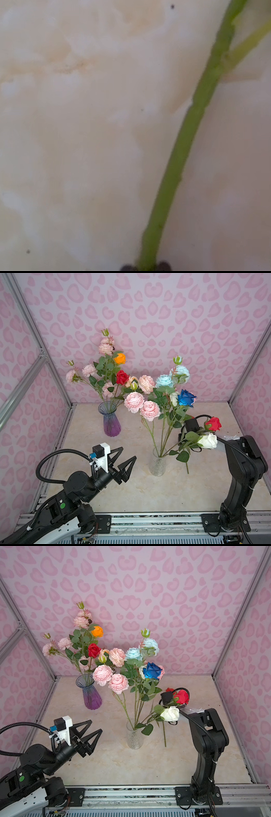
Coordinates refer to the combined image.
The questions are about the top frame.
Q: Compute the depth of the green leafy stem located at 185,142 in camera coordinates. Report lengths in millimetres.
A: 99 millimetres
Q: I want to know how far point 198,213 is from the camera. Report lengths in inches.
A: 3.9 inches
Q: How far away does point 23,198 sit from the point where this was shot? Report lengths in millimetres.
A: 110 millimetres
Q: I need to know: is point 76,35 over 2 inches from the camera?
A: yes
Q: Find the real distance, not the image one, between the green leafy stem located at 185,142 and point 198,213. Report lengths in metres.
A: 0.019 metres
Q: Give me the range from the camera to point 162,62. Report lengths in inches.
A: 3.9 inches
